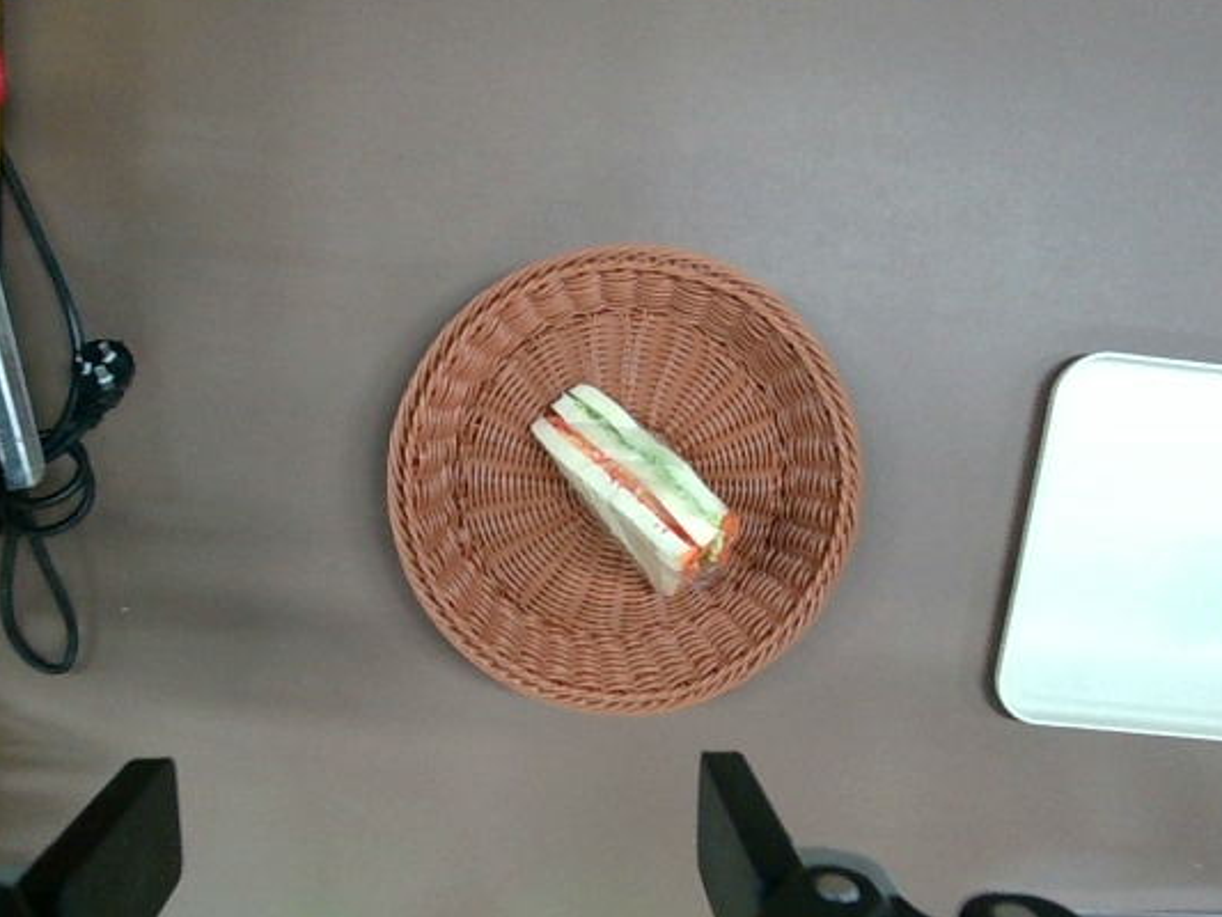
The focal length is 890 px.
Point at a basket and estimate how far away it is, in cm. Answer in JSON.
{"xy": [478, 576], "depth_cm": 59.3}
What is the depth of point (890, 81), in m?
0.570
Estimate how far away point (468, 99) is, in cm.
56.5
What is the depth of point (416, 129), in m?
0.567
